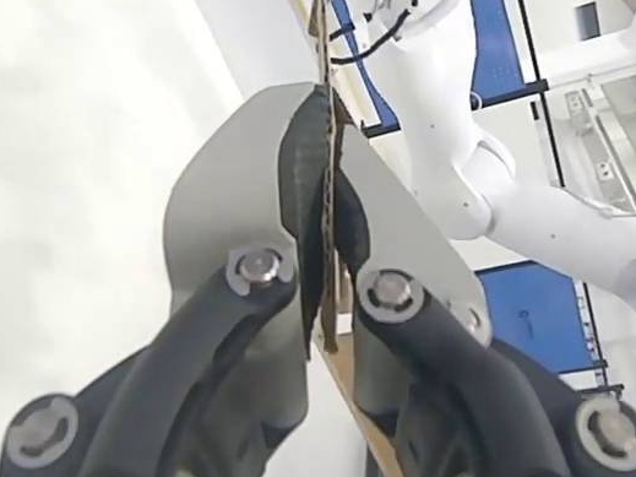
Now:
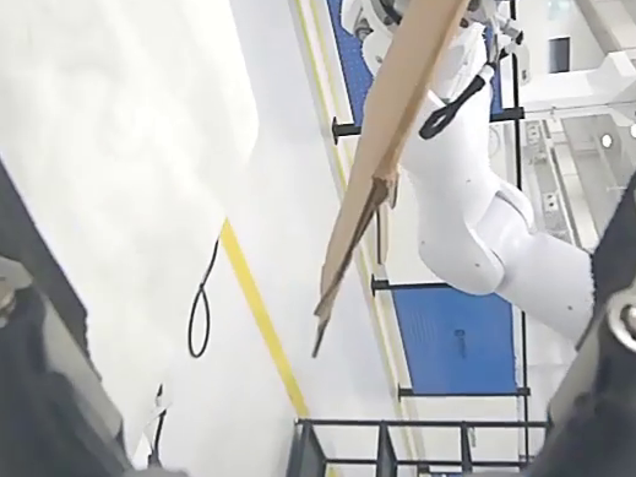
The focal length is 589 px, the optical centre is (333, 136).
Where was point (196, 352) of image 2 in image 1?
hidden
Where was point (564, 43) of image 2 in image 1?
[590, 8]
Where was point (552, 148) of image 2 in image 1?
[596, 117]
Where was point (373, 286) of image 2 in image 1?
hidden
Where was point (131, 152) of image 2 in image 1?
[128, 161]
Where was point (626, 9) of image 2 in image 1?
out of view
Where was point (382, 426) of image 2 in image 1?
hidden
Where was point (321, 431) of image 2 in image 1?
hidden
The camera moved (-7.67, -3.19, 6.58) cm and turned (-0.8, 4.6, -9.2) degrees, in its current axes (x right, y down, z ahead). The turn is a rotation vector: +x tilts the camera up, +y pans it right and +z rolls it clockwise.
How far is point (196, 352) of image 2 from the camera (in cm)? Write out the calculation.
Same point in image 1: hidden, so can't triangulate
Depth ≈ 180.8 cm
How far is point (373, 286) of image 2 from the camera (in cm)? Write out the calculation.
Same point in image 1: hidden, so can't triangulate
Depth ≈ 437.5 cm
